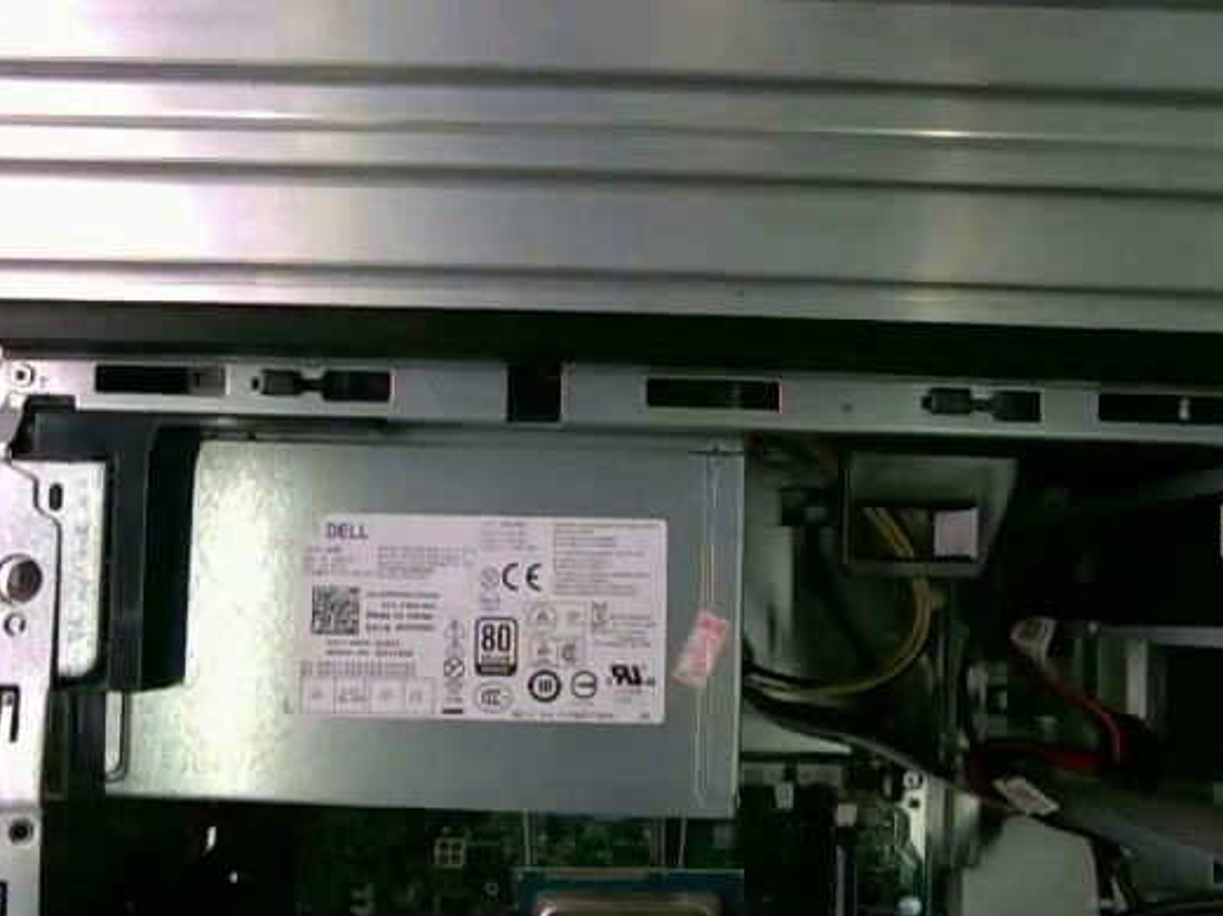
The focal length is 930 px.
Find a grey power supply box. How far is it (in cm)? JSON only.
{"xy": [442, 621], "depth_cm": 19.6}
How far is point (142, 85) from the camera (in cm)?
36.4
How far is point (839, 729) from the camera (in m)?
0.33
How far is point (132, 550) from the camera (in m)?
0.19
